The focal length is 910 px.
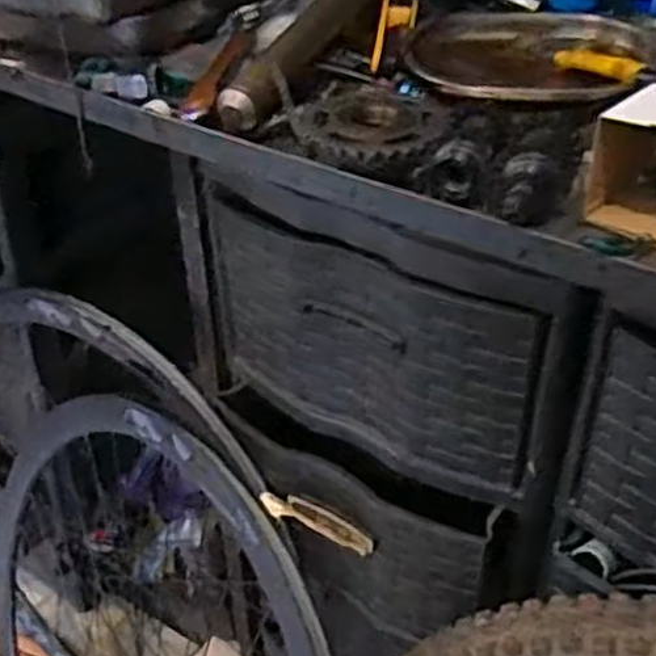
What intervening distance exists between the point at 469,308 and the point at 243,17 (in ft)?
1.238

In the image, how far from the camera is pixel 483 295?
0.629 meters

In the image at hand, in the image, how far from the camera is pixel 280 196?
2.283 ft

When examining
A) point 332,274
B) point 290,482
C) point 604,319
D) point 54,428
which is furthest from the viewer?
point 54,428

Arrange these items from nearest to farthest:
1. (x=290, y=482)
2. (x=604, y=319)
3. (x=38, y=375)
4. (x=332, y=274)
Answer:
(x=604, y=319)
(x=332, y=274)
(x=290, y=482)
(x=38, y=375)

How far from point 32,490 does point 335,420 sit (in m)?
0.431

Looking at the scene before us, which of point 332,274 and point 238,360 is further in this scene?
point 238,360

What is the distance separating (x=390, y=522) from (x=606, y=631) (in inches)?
8.69

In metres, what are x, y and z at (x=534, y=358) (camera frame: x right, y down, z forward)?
(0.146, 0.022, 0.643)

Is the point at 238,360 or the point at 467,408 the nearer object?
the point at 467,408

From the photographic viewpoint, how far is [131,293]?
1.181 m

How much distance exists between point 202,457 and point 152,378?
0.143 m

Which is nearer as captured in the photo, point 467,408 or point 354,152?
point 354,152

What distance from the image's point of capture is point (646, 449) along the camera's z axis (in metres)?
0.628

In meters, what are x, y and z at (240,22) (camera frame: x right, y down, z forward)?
(-0.080, -0.277, 0.842)

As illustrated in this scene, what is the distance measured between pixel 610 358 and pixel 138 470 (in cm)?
77.6

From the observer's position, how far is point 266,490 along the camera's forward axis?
0.846m

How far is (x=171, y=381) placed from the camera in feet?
2.875

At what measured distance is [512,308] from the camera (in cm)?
62.4

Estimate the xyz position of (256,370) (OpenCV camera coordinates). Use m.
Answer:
(-0.067, 0.040, 0.846)

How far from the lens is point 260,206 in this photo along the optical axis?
71.3 centimetres

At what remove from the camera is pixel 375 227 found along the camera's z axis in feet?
2.145

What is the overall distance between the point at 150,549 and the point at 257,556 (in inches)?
23.37
